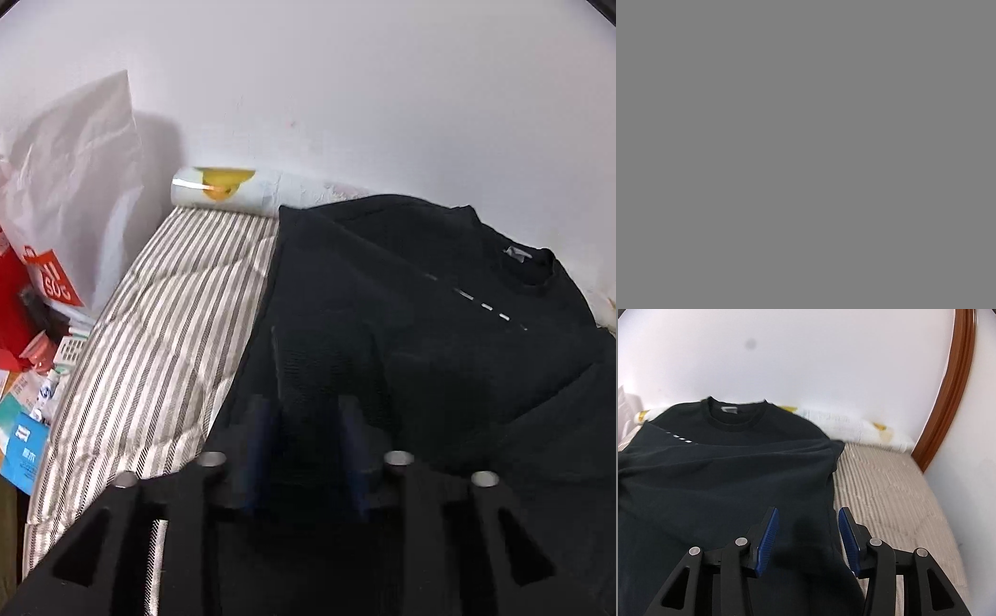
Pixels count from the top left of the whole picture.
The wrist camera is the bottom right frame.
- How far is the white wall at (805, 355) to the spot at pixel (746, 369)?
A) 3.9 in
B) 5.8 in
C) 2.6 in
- B
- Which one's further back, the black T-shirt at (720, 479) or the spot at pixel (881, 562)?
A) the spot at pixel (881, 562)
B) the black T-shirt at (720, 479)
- B
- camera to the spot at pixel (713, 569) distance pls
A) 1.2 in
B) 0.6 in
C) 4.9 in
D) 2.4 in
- D
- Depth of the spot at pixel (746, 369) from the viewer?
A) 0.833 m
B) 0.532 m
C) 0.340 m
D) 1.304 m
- C
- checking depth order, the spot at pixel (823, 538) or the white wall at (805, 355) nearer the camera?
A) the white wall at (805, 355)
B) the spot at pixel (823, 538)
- B
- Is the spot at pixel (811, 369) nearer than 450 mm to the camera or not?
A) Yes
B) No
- A
